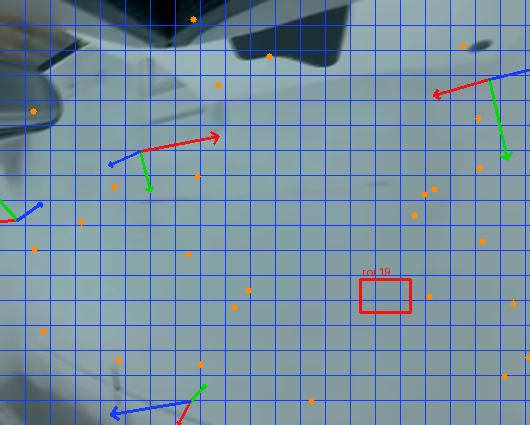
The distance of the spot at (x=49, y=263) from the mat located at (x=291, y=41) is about 180.1 centimeters.
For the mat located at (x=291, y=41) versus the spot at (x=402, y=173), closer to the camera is the mat located at (x=291, y=41).
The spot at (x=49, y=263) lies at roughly 134.6 centimeters from the camera.
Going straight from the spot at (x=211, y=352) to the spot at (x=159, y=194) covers 71.6 centimeters.
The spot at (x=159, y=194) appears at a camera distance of 107.8 centimeters.
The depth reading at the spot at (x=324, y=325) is 96.0 centimeters.
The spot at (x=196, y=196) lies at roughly 103.2 centimeters from the camera.
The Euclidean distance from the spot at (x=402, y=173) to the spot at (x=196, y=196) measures 73.0 centimeters.
